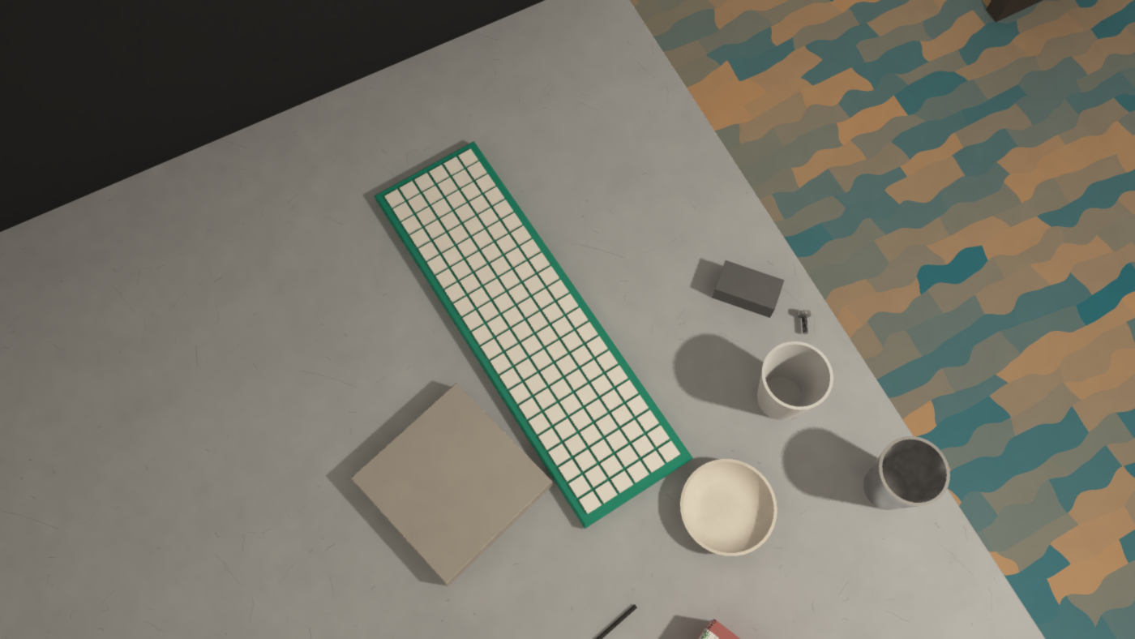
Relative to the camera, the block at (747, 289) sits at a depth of 1.030 meters.
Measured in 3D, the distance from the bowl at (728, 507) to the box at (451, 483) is 0.277 meters.
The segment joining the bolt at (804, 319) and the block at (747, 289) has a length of 0.070 meters.
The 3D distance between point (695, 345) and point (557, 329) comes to 0.149 meters.
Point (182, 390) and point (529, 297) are 0.377 meters apart.
